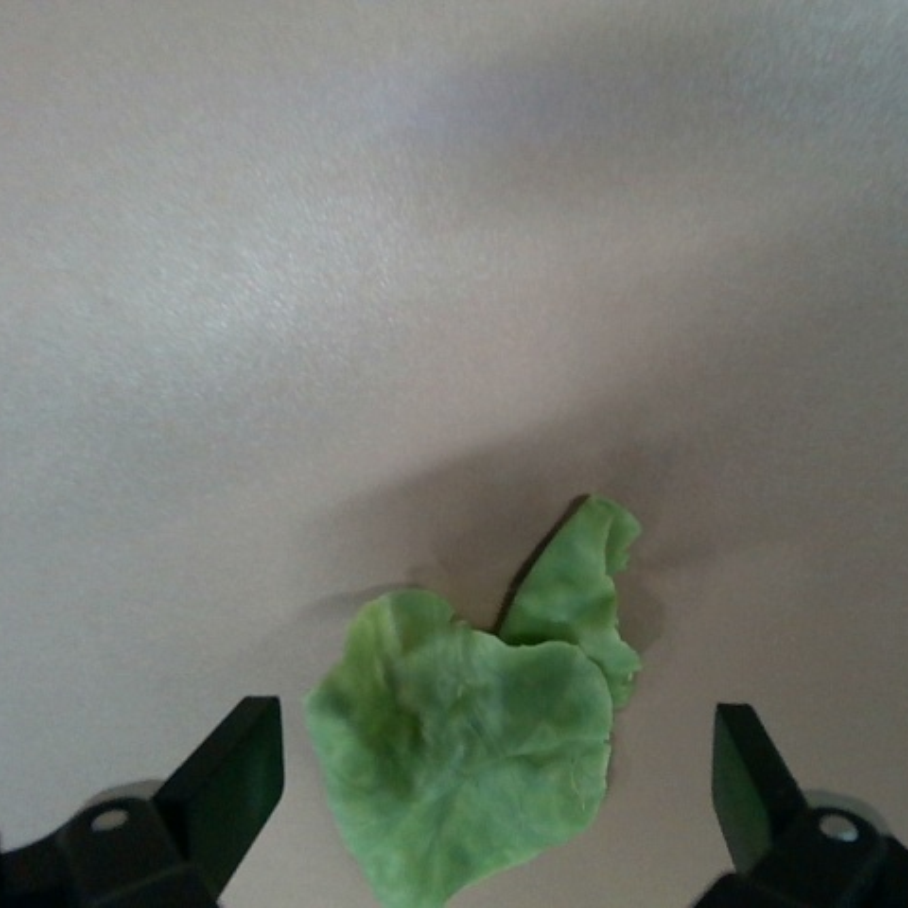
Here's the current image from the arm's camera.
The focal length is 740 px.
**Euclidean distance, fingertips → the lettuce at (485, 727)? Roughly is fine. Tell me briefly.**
Around 0.03 meters, I'd say.

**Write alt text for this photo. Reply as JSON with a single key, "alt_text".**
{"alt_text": "Green lettuce leaves on a plain greyish-beige surface between two dark gripper fingers"}

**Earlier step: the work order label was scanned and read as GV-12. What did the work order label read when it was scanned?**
The work order label read GV-12.

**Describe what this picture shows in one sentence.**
A large green lettuce leaf and a smaller piece beside it lie on a plain, slightly shiny surface, with dark gripper fingers on either side.

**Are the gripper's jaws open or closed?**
Open

